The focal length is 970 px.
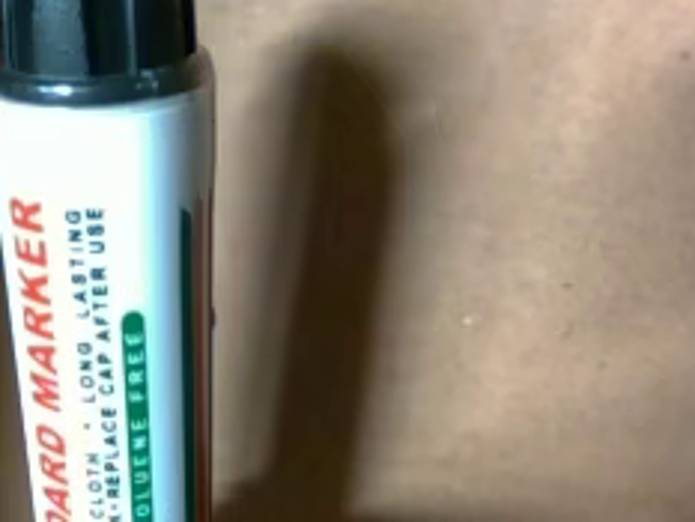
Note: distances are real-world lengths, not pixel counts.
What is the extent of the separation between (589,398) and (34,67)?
76 mm

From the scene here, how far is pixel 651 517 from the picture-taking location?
0.12m

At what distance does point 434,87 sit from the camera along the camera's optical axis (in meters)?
0.10

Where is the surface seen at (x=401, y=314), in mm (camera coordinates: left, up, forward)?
(-5, -6, 108)

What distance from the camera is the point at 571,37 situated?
102 mm

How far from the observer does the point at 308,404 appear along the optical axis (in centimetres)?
11.0

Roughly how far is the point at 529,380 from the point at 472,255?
1.6cm

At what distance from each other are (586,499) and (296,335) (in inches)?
1.50

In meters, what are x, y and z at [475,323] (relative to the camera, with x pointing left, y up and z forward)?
(-0.013, -0.007, 0.110)

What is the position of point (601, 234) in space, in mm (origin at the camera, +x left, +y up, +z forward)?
(-25, 3, 108)

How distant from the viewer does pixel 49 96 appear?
0.190ft

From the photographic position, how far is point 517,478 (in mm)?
115

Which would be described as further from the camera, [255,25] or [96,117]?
[255,25]

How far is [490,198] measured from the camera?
106mm

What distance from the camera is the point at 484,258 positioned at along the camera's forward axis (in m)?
0.11

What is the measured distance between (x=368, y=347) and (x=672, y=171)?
3.5 centimetres

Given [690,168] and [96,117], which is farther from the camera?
[690,168]

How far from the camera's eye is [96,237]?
0.06m
